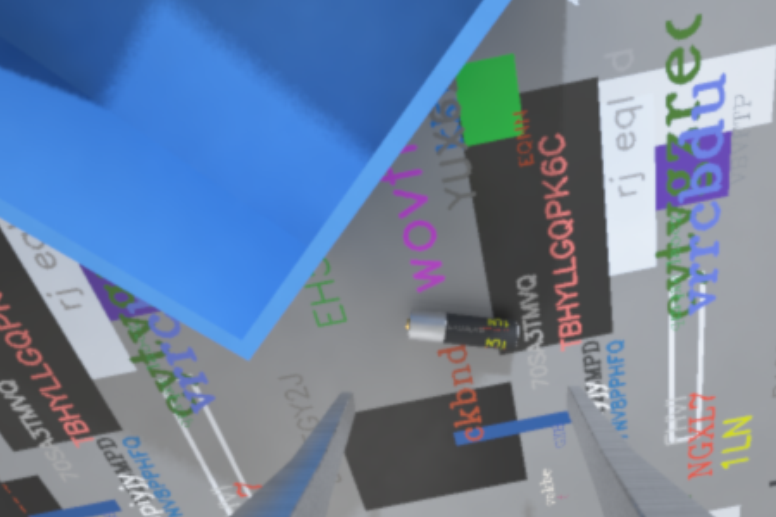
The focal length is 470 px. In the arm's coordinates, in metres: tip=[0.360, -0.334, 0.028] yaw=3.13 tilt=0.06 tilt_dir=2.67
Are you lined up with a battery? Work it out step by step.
Battery: at (463, 330)
Spot straight below the gripper: (452, 336)
Gap right in the image ≈ 0.004 m
Gap up in the image ≈ 0.003 m
Image right, in the arm's axes = (cos(yaw), sin(yaw)) = (cos(3.13), sin(3.13)) = (-1.000, 0.012)
Image up, in the arm's axes = (-sin(yaw), cos(yaw)) = (-0.012, -1.000)
Move = gap right × image right + gap up × image up = 0.004 × (-1.000, 0.012) + 0.003 × (-0.012, -1.000) = (-0.004, -0.003) m
New position = tip + move = (0.360, -0.334) + (-0.004, -0.003) = (0.356, -0.337) m
Distance to move = √((-0.004)² + (-0.003)²) = 0.005 m
Lined up (within 0.02 m)? 0.005 < 0.02, so yes
